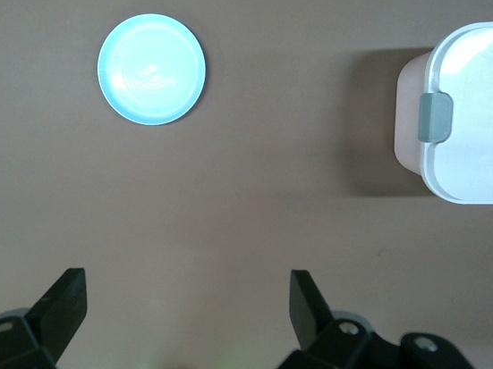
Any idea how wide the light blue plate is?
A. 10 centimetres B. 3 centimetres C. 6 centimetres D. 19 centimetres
D
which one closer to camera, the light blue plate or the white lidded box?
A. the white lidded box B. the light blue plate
A
